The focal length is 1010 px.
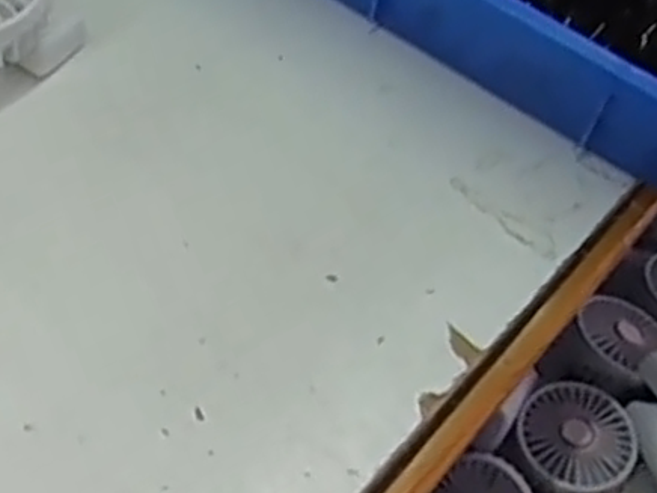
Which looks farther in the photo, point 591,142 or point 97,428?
point 591,142

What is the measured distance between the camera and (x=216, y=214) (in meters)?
0.546

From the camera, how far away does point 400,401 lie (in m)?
0.502

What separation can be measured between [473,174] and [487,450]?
294 mm

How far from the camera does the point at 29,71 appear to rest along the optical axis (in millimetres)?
571

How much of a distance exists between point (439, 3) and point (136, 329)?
0.845ft

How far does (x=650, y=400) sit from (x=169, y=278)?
1.544 ft

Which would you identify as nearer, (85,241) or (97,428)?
(97,428)

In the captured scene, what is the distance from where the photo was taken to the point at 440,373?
511 mm

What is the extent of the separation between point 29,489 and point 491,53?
0.346 meters

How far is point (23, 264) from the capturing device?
20.13 inches

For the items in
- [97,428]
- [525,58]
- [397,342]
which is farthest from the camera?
[525,58]

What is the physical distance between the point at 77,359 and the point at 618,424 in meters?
0.490

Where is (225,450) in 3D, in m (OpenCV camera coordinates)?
(-0.048, 0.093, 0.475)

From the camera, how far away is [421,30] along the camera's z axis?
61.1 centimetres

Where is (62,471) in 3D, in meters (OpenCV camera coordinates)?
(-0.119, 0.100, 0.457)

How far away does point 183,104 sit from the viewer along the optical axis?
58.4 cm

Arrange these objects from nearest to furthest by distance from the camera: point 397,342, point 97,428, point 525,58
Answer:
point 97,428, point 397,342, point 525,58

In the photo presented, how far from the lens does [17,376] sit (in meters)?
0.479

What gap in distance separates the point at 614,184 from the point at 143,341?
281mm

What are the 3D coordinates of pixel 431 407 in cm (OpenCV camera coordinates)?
(4.9, 7.7, 50.1)

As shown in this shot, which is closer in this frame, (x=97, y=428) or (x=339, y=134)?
(x=97, y=428)

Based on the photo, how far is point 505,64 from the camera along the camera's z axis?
0.589 m
